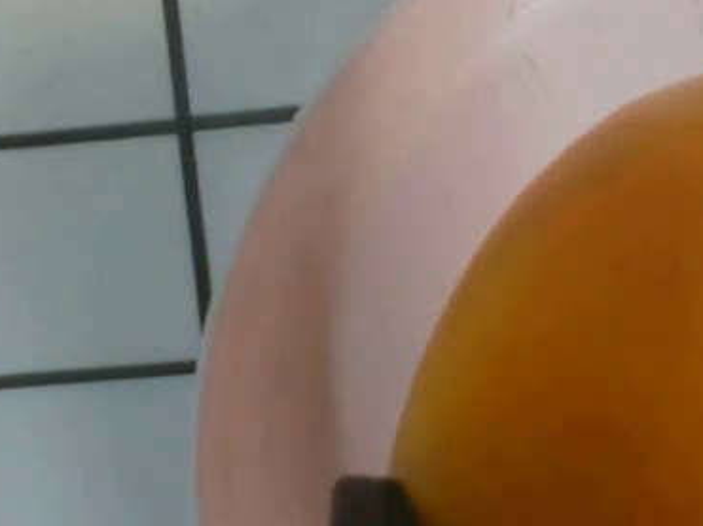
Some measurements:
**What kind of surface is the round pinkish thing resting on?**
pale tiles with dark lines

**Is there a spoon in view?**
no, there's no spoon

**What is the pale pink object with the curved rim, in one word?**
plate

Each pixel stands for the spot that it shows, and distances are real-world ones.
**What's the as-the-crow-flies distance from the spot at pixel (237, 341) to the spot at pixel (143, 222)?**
approximately 31 mm

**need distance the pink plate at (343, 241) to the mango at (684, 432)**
approximately 94 mm

